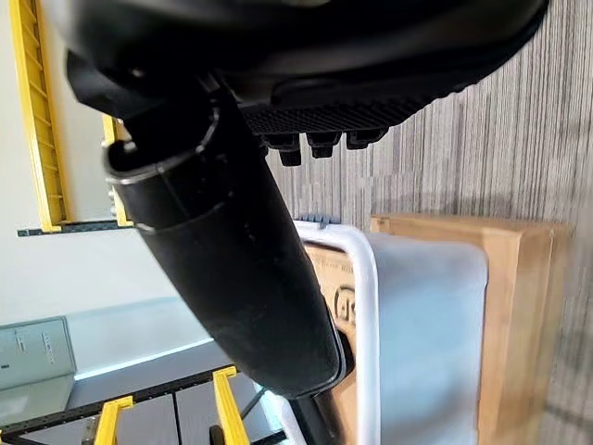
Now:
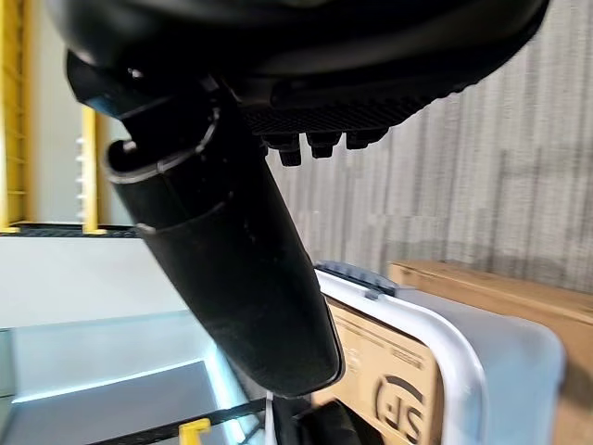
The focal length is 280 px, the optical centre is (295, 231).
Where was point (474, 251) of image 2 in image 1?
[442, 198]
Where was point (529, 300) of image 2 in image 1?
[465, 226]
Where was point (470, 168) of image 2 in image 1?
[434, 124]
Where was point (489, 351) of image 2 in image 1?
[407, 256]
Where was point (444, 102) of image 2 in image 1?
hidden
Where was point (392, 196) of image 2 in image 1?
[375, 159]
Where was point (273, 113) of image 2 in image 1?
on the gripper
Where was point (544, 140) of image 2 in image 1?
[488, 89]
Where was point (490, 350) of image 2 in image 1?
[408, 256]
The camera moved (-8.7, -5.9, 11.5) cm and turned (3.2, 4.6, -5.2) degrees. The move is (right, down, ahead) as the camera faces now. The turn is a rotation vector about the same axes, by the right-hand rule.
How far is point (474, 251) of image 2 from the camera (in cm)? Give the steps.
Same point in image 1: (442, 198)
Lens distortion: small
Corrected for the turn = (442, 198) rotated by (-3.2, -4.6, 5.2) degrees = (416, 227)
Parallax in x = 416 - 474 = -58 px
Pixels from centre = 416 - 295 = 121 px
Depth = (focal length × move right - pixels from centre × move ahead) / parallax = (280 × (-8.7) - 121 × 11.5) / (-58) = (-2436 - 1391.5) / (-58) = -3827.5 / (-58) = 66.0 cm
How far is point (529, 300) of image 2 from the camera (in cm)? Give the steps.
Same point in image 1: (465, 226)
Lens distortion: small
Corrected for the turn = (465, 226) rotated by (-3.2, -4.6, 5.2) degrees = (435, 255)
Parallax in x = 435 - 529 = -94 px
Pixels from centre = 435 - 295 = 140 px
Depth = (focal length × move right - pixels from centre × move ahead) / parallax = (280 × (-8.7) - 140 × 11.5) / (-94) = (-2436 - 1610) / (-94) = -4046 / (-94) = 43.0 cm
